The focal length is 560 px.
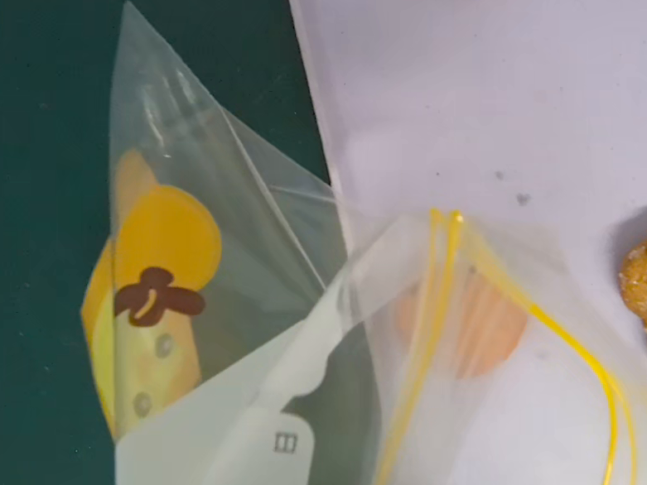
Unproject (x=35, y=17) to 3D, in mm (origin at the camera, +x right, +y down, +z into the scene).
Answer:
(-110, -81, 225)

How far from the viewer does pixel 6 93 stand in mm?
234

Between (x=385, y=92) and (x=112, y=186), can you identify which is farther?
(x=112, y=186)

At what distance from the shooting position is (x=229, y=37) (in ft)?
0.66

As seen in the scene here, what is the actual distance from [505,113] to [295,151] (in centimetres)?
7.3

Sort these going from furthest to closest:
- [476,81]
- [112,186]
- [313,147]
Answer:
[112,186] > [313,147] > [476,81]

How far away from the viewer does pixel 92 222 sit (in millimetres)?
230

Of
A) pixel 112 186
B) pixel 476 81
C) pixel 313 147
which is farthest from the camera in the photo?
pixel 112 186

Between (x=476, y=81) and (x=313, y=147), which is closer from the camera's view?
(x=476, y=81)

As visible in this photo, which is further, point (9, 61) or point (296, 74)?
point (9, 61)

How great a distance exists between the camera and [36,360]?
249mm

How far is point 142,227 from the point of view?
0.647 feet

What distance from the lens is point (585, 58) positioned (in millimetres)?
167

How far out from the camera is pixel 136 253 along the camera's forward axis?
19.5cm

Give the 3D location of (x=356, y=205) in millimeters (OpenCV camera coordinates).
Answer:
(12, -12, 193)

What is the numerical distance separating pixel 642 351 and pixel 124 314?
0.17 m

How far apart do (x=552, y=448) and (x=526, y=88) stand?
0.374ft

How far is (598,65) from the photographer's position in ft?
0.54

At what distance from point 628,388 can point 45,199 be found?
229mm

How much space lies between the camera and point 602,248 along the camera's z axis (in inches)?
6.80

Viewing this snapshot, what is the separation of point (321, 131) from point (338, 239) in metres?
0.04

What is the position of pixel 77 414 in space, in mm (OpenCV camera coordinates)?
(-104, 69, 247)

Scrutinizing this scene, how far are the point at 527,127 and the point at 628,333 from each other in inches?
2.79
